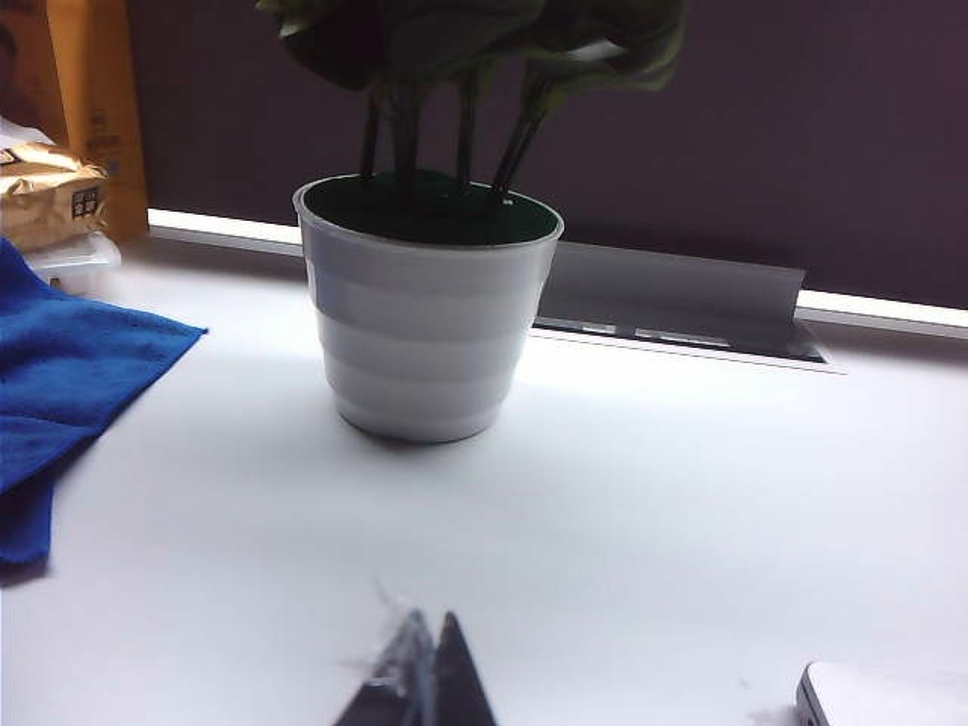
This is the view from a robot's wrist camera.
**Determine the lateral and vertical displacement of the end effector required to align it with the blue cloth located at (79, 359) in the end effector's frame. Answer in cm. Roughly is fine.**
27 cm to the left; 14 cm down

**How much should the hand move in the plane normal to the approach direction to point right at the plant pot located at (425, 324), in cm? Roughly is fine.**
3 cm to the left; 8 cm down

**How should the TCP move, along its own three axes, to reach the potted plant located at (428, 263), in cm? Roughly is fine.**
3 cm to the left; 4 cm down; 26 cm forward

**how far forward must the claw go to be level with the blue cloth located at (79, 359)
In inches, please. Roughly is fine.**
roughly 13 in

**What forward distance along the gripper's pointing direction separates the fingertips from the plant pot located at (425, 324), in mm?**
roughly 267 mm

